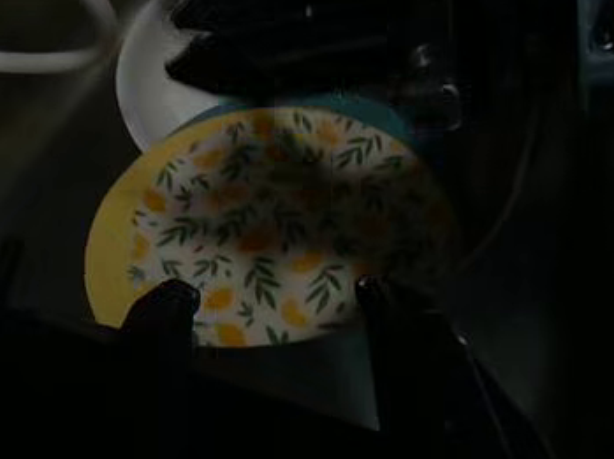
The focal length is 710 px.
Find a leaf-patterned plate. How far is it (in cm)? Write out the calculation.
Location: (266, 206)
Edge pixels: (88, 239), (453, 212)
Apparent size = sqrt((453 - 88)^2 + (239 - 212)^2) = 366 px
Real size: about 21.5 cm
Distance from the camera = focal length * real size / apparent size = 710 * 21.5 / 366 = 41.7 cm
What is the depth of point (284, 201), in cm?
43.8
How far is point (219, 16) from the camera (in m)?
0.20
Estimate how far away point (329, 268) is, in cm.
39.6
